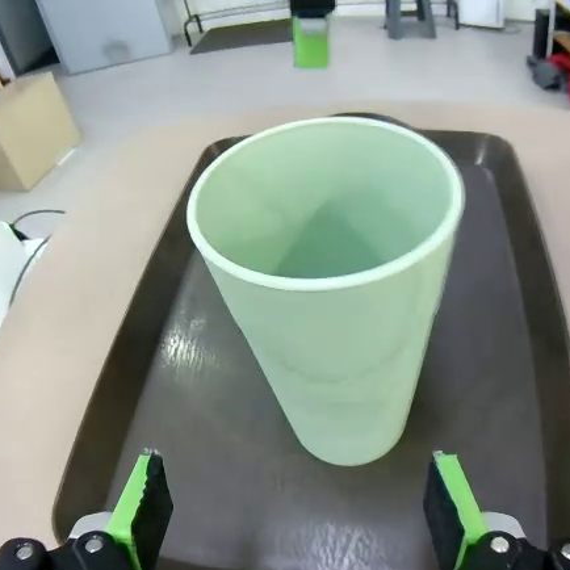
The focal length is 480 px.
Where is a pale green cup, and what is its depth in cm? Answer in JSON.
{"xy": [325, 219], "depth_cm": 20.2}
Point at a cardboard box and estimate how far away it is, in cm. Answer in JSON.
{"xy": [20, 130], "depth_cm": 207.9}
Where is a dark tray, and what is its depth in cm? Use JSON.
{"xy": [263, 511], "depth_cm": 24.4}
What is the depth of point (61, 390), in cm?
32.0
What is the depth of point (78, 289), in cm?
38.3
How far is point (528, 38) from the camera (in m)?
2.625
